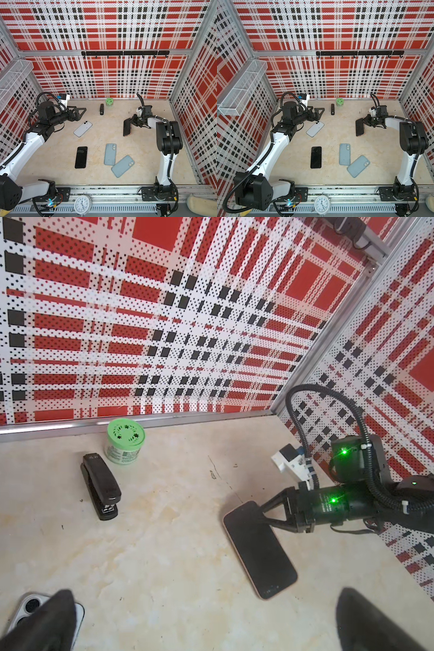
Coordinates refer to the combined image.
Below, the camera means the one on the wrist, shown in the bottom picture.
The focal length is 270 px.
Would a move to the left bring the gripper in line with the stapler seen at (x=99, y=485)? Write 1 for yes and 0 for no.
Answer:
1
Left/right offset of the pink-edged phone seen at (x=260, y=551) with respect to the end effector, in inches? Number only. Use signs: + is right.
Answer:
4.0
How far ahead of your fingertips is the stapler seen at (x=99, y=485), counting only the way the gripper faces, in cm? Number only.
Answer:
27.7
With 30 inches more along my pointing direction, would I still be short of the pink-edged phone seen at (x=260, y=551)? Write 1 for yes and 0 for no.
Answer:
0
